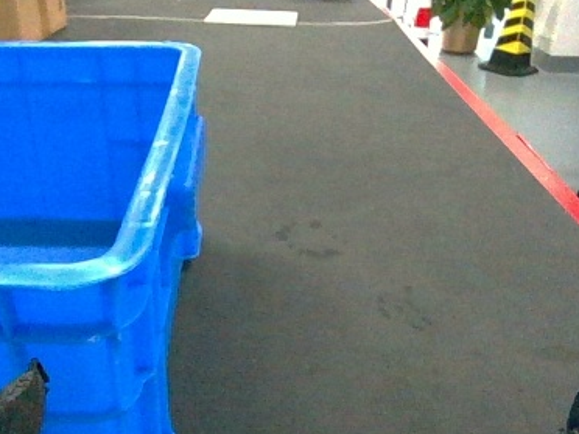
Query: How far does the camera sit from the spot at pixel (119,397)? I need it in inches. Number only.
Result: 10
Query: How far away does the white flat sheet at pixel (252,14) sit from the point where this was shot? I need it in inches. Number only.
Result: 61
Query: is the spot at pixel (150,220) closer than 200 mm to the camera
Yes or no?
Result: No.
